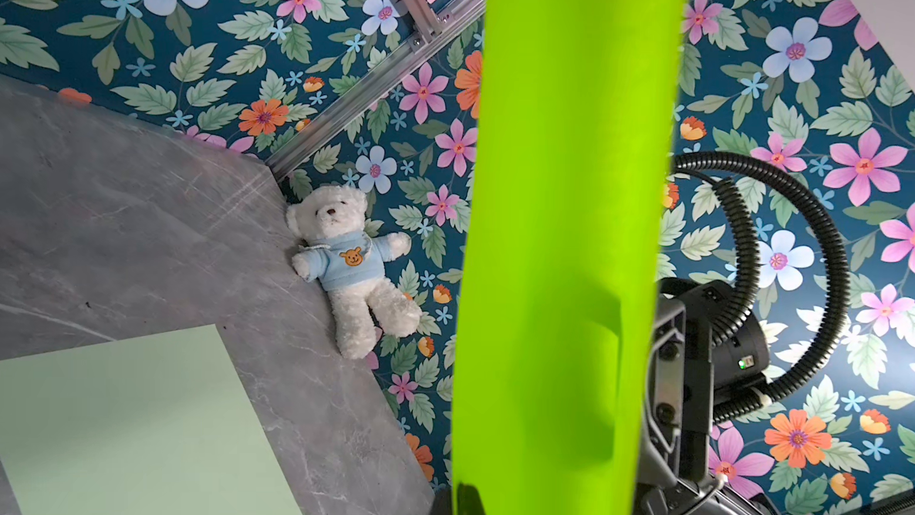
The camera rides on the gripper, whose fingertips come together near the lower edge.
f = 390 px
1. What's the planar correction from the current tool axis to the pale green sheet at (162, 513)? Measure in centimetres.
It's 26.8 centimetres to the left and 24.4 centimetres down in the gripper's frame.
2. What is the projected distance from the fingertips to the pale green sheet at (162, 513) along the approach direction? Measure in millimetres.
Estimated 164 millimetres.
